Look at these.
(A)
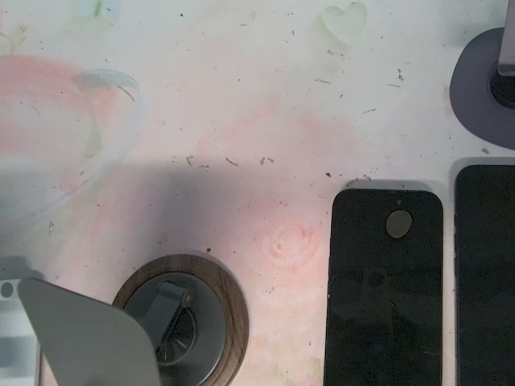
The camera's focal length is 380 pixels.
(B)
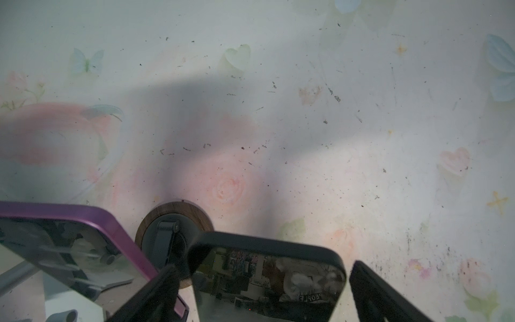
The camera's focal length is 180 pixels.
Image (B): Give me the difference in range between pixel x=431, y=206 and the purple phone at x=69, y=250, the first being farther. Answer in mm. Close to 120 millimeters.
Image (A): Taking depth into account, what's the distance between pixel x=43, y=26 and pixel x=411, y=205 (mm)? ~323 millimeters
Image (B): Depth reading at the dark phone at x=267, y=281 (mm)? Maybe 77 millimeters.
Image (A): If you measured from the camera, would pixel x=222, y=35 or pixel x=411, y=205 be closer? Pixel x=411, y=205, by the look of it.
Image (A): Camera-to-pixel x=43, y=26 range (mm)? Estimated at 358 millimeters.
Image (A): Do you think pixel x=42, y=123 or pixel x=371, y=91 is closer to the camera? Pixel x=371, y=91, I think.
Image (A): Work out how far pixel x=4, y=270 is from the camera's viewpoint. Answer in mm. About 315 millimeters from the camera.
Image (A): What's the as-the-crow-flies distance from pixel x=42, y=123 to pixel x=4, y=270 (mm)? About 105 millimeters.
